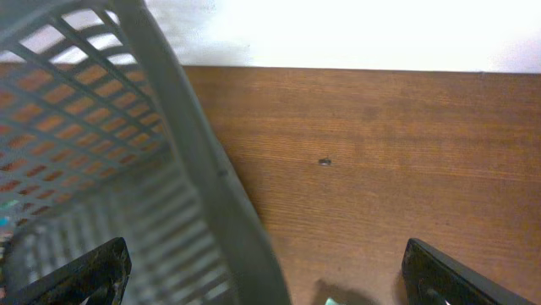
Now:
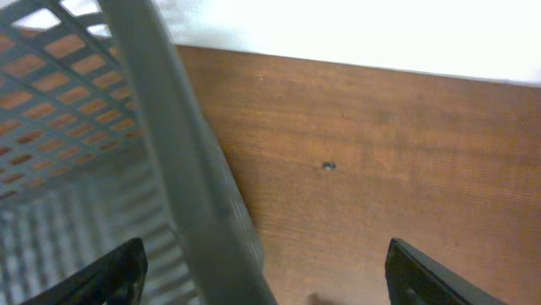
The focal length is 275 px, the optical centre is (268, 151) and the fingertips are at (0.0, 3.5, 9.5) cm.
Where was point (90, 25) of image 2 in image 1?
[110, 56]
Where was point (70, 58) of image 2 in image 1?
[94, 84]
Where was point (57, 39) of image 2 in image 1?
[84, 70]
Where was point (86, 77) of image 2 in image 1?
[107, 99]
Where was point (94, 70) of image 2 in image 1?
[113, 93]
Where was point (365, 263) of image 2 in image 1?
[365, 247]
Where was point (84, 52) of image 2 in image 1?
[106, 78]
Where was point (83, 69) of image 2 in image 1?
[104, 92]
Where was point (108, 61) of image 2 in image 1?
[126, 85]
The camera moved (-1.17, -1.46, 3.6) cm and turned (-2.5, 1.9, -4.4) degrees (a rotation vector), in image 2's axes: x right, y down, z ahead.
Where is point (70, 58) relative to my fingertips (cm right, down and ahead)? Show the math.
In image 1: (94, 84)
Lens distortion: small
Corrected for the turn = (94, 84) rotated by (2.5, -1.9, 4.4) degrees = (85, 55)
Disparity in x = 85 - 70 = 15 px
Pixels from centre = 85 - 268 = -183 px
Depth = (focal length × move right - pixels from centre × move ahead) / disparity = (275 × (-1.17) - (-183) × 3.6) / 15 = (-321.75 - (-658.8)) / 15 = 337.05 / 15 = 22.5 cm
Right of the camera ≈ -16.4 cm
Down from the camera ≈ -7.7 cm
Offset = (right, down, depth) - fingertips = (-16.4, -7.7, 22.5) - (0.0, 3.5, 9.5) = (-16.4, -11.2, 13.0) cm
Between the fingers? no
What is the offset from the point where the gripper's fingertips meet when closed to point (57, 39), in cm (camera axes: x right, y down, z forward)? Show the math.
In image 1: (84, 70)
Lens distortion: small
Corrected for the turn = (84, 70) rotated by (2.5, -1.9, 4.4) degrees = (75, 40)
Disparity in x = 75 - 57 = 18 px
Pixels from centre = 75 - 268 = -193 px
Depth = (focal length × move right - pixels from centre × move ahead) / disparity = (275 × (-1.17) - (-193) × 3.6) / 18 = (-321.75 - (-694.8)) / 18 = 373.05 / 18 = 20.7 cm
Right of the camera = (x - centre x) × depth / focal length = (57 - 268) × 20.7 / 275 = -15.9 cm
Down from the camera = (y - centre y) × depth / focal length = (39 - 151) × 20.7 / 275 = -8.4 cm
Offset = (right, down, depth) - fingertips = (-15.9, -8.4, 20.7) - (0.0, 3.5, 9.5) = (-15.9, -11.9, 11.2) cm
Between the fingers? no
